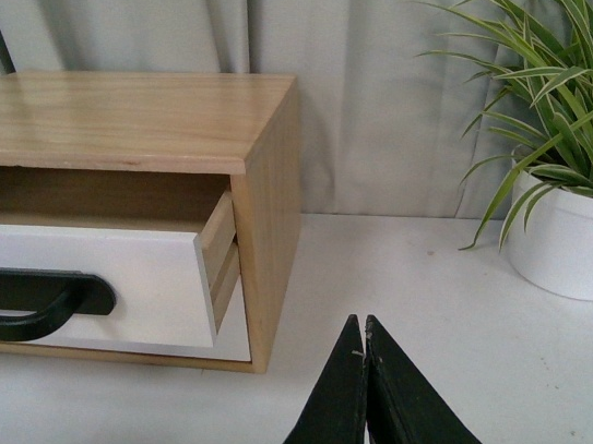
Could you check if the cabinet at pixel [271, 199] is closer to the camera than 8 inches? True or false? Answer: false
The surface at [150, 16] or the surface at [451, 438]: which one is farther away from the camera? Answer: the surface at [150, 16]
Check: the surface at [431, 400] nearer than 1 inch to camera? True or false? Answer: false
Where along the depth axis is the surface at [437, 354], counting from the camera? Answer: around 16 inches
What's the range from the camera to the surface at [271, 419]? Answer: around 14 inches
Distance from the cabinet at pixel [271, 199] to the surface at [589, 94]? Answer: around 12 inches
What's the 3D distance the surface at [150, 16] to the surface at [451, 438]? Answer: around 22 inches
